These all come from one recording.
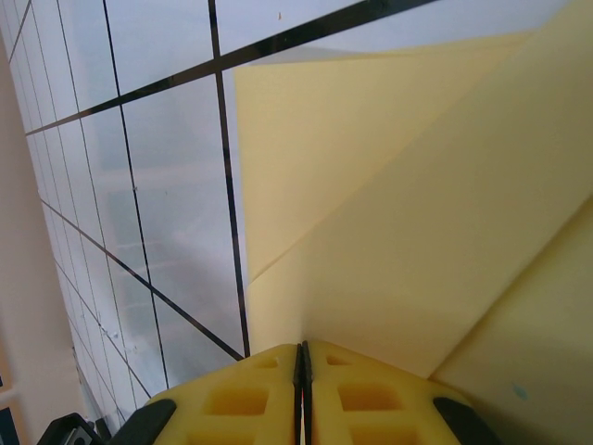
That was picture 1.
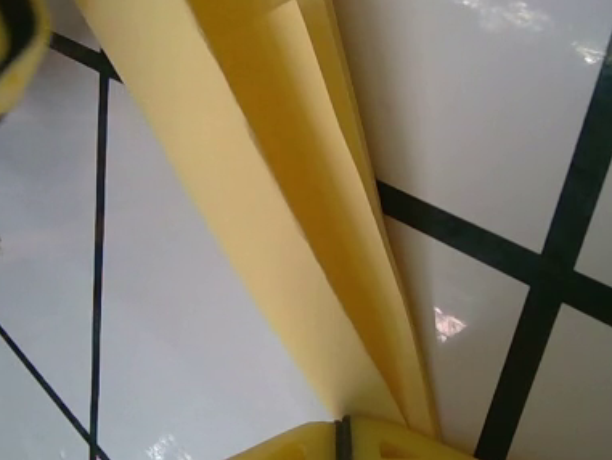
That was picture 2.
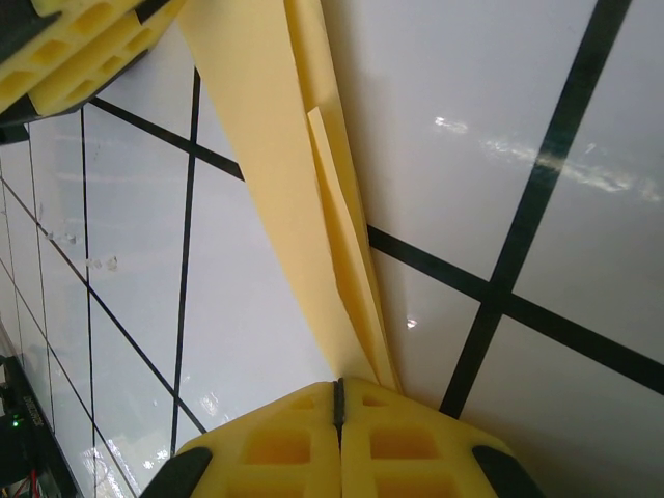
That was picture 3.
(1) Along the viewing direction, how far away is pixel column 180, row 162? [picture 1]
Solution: 13.9 cm
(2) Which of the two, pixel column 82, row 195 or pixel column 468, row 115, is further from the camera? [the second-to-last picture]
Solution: pixel column 82, row 195
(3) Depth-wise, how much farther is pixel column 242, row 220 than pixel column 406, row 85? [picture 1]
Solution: 5.1 cm
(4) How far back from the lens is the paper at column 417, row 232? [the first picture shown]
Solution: 6.6 cm
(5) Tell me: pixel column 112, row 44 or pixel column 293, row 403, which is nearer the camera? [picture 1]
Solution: pixel column 293, row 403
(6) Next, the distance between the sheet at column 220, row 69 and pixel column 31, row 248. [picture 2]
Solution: 11.9 cm
